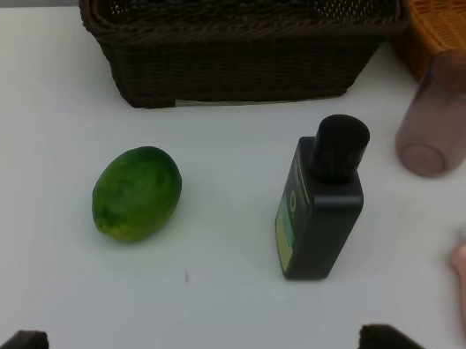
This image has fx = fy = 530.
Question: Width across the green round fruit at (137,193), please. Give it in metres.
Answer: 0.062

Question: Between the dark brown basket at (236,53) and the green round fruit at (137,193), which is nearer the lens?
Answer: green round fruit

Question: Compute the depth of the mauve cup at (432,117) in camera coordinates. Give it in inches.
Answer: 17.9

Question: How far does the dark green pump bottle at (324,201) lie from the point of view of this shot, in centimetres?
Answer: 34.4

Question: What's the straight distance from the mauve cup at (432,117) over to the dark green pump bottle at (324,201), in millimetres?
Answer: 177

